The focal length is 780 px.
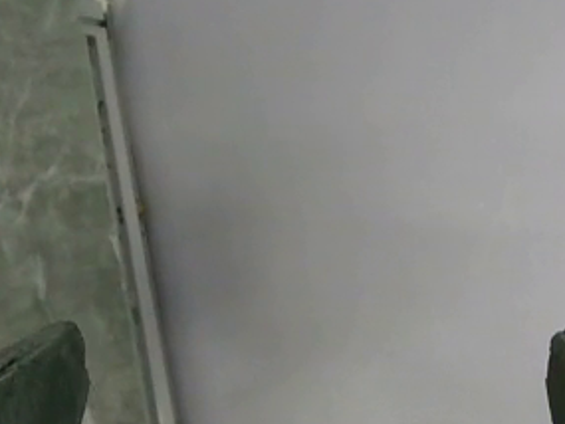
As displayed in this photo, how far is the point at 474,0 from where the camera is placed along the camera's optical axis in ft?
1.214

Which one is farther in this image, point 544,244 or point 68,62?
point 68,62

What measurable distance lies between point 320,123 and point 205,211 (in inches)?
5.45

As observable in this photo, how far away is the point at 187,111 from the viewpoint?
0.602 metres

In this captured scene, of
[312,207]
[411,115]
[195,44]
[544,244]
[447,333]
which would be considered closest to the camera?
[544,244]

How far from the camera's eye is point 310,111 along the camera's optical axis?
47.5cm

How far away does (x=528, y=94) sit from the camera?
13.44 inches

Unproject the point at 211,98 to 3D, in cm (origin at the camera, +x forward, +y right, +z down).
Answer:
(57.4, -5.1, -8.2)

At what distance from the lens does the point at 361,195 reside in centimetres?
43.2

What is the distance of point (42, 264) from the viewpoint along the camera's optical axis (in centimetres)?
53.9

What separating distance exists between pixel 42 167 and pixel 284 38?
0.203 meters

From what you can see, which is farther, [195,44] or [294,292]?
[195,44]

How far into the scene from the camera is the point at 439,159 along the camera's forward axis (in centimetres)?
38.4

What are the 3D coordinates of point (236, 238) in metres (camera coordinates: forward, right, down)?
(0.534, -0.030, 0.018)

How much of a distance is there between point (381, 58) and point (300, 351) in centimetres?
17.8

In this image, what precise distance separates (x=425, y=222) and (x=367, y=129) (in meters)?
0.069

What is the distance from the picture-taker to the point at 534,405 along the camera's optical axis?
328 millimetres

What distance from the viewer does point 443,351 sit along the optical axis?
0.374m

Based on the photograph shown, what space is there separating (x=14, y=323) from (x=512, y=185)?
0.331 metres

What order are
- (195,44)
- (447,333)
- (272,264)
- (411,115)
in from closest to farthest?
(447,333) < (411,115) < (272,264) < (195,44)

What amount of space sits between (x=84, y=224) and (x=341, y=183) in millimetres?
217

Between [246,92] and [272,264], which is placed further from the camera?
[246,92]

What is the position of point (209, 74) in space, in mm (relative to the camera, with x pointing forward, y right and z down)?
(579, -53, -100)
